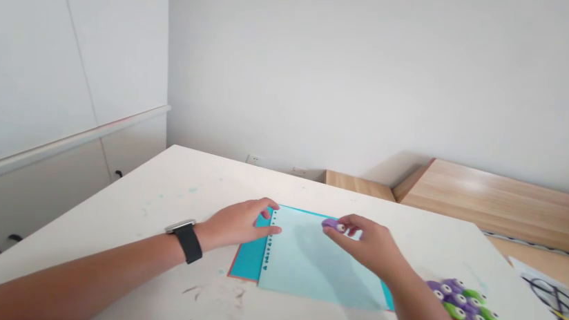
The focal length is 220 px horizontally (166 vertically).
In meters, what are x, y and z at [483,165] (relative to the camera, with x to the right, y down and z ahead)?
(0.967, 0.033, 1.051)

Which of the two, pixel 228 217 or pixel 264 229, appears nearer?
pixel 228 217

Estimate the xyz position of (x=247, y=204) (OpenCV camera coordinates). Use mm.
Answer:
(-66, 105, 382)

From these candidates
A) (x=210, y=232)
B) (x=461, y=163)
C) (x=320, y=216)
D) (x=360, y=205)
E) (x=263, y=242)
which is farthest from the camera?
(x=461, y=163)

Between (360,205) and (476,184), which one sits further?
(476,184)

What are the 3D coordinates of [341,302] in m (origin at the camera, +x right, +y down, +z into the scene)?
(0.095, 0.314, 0.365)

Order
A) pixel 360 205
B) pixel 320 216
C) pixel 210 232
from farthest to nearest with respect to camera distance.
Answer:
pixel 360 205 → pixel 320 216 → pixel 210 232

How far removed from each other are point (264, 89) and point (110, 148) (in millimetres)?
715

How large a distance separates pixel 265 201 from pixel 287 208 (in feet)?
0.409

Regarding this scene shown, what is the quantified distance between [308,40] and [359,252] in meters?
1.116

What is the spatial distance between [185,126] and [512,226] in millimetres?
1968

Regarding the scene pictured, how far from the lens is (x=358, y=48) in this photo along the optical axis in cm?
100.4

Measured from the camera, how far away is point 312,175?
128.4 centimetres

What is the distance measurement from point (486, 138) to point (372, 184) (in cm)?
60.5

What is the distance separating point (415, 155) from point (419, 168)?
0.385 ft

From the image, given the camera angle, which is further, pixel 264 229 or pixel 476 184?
pixel 476 184

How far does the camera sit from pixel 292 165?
127.1 centimetres

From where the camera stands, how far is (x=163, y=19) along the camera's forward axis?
694mm

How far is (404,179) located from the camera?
48.42 inches

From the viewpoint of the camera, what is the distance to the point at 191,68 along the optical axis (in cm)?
100.3

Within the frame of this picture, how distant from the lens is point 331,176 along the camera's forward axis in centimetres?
123.7

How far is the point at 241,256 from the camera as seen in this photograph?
0.389m

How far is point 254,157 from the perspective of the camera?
123.6cm
